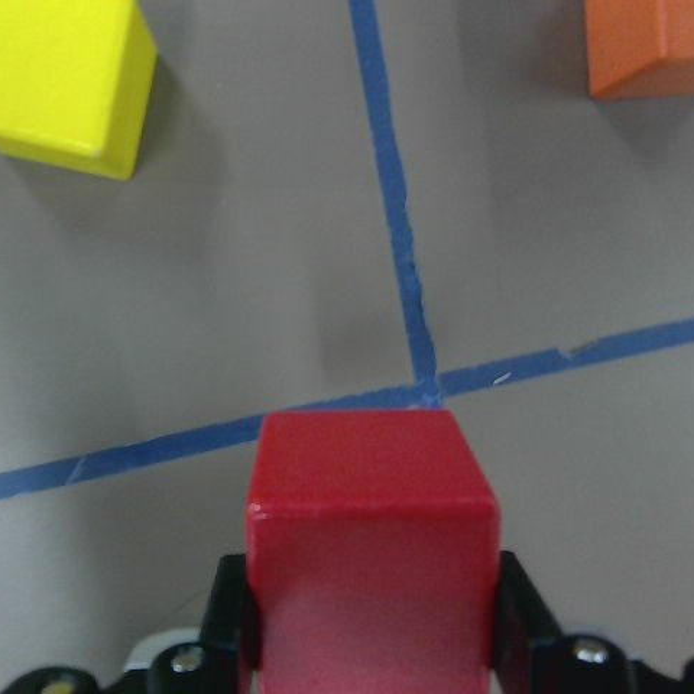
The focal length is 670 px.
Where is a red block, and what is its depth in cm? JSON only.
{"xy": [375, 509], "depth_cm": 13.1}
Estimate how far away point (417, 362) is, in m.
0.238
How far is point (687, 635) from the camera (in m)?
0.254
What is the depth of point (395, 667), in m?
0.138
